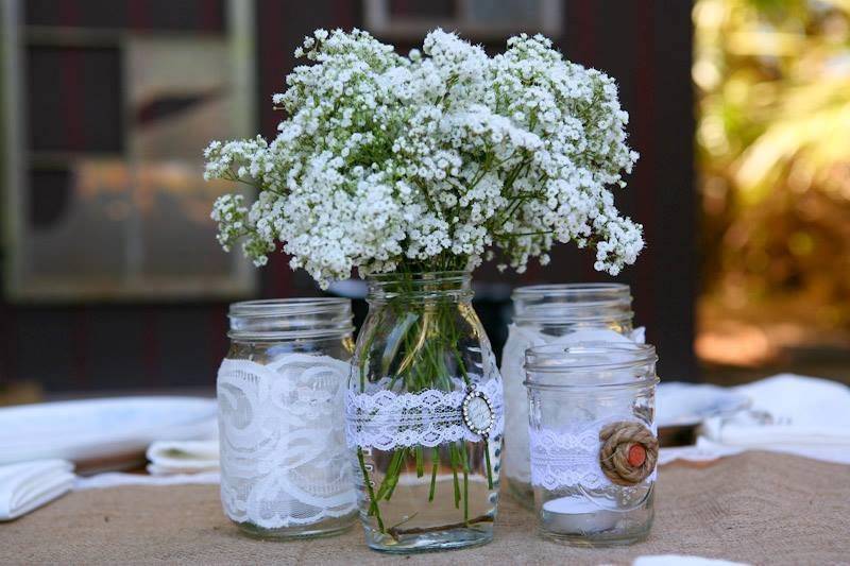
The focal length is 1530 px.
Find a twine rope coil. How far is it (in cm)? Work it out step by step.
Location: (623, 451)
Endpoints: (623, 421), (631, 484)
Apparent size = sqrt((631 - 623)^2 + (484 - 421)^2) = 64 px
Actual size ≈ 3.9 cm
Depth = focal length * actual size / apparent size = 1530 * 3.9 / 64 = 93.2 cm
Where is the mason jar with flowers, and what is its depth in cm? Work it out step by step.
Location: (426, 238)
Endpoints: (409, 548), (439, 30)
Apparent size = sqrt((439 - 409)^2 + (548 - 30)^2) = 519 px
Actual size ≈ 32.2 cm
Depth = focal length * actual size / apparent size = 1530 * 32.2 / 519 = 94.9 cm
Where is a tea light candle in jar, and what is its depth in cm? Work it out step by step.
Location: (593, 440)
Endpoints: (589, 344), (597, 544)
Apparent size = sqrt((597 - 589)^2 + (544 - 344)^2) = 200 px
Actual size ≈ 12.3 cm
Depth = focal length * actual size / apparent size = 1530 * 12.3 / 200 = 94.1 cm
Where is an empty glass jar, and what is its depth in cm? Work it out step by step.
Location: (287, 417)
Endpoints: (285, 536), (287, 301)
Apparent size = sqrt((287 - 285)^2 + (536 - 301)^2) = 235 px
Actual size ≈ 15.4 cm
Depth = focal length * actual size / apparent size = 1530 * 15.4 / 235 = 100.3 cm
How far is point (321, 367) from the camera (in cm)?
100.3
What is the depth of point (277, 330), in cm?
100.1
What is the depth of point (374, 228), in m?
0.900
